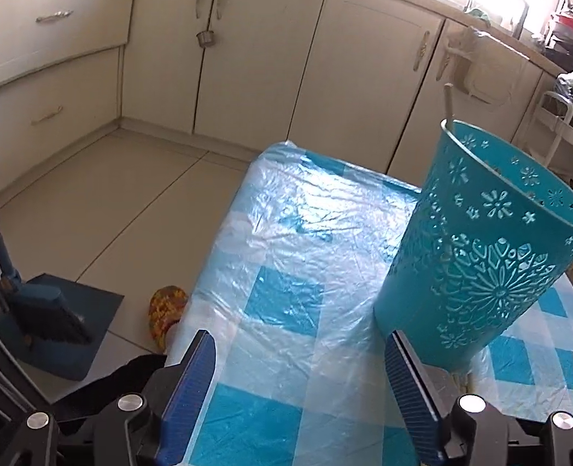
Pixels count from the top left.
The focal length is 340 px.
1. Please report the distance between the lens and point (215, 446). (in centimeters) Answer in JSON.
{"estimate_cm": 15.6}
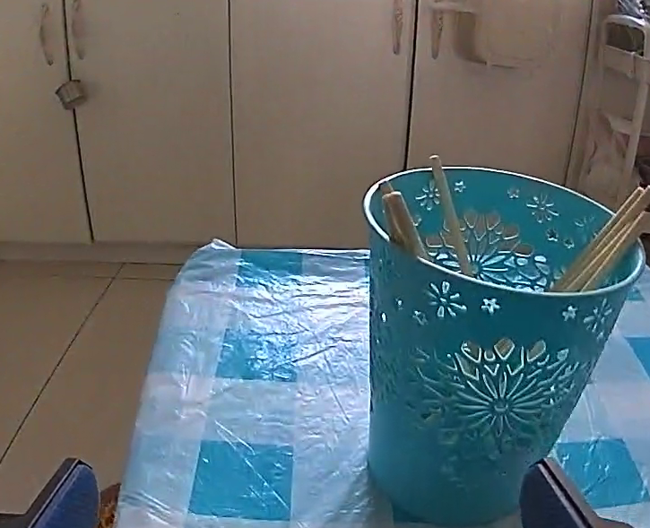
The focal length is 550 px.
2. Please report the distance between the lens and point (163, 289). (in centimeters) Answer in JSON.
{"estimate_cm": 124.5}
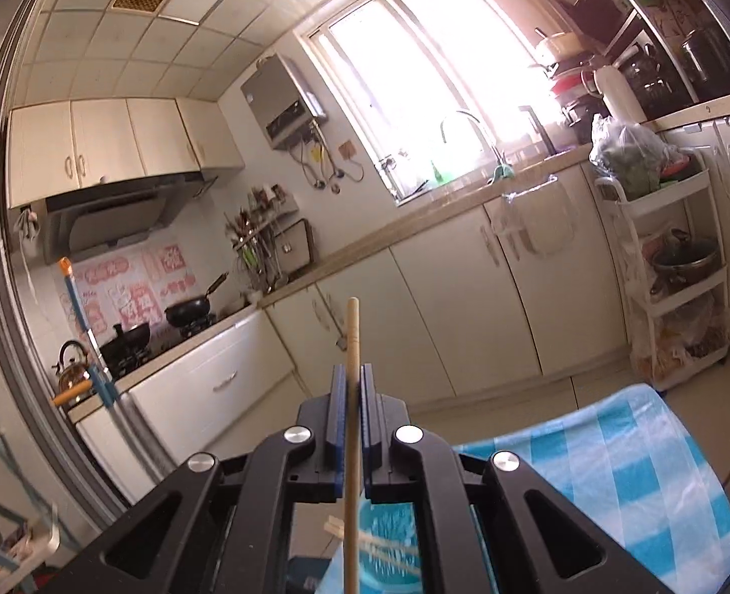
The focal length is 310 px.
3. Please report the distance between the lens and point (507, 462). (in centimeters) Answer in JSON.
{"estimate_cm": 6.3}
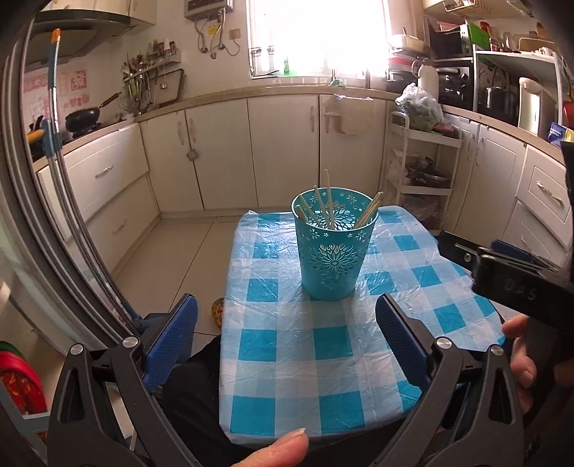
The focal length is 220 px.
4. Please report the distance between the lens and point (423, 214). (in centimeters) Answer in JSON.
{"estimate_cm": 107.2}
